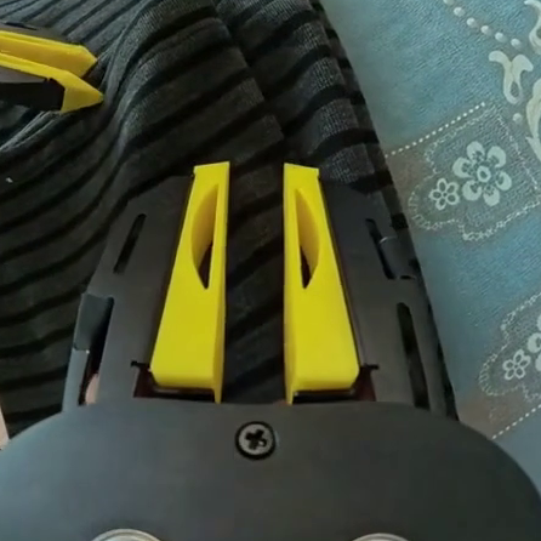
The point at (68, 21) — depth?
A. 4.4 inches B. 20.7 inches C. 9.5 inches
C.
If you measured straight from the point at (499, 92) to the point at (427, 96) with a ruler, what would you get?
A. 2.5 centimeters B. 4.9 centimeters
B.
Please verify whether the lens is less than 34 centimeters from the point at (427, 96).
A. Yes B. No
A.
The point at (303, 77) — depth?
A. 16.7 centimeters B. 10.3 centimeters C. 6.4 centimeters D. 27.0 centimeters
A.
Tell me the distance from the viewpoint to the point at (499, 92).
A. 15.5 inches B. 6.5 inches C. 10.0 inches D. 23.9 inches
B.
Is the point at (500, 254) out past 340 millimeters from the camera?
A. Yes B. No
B.
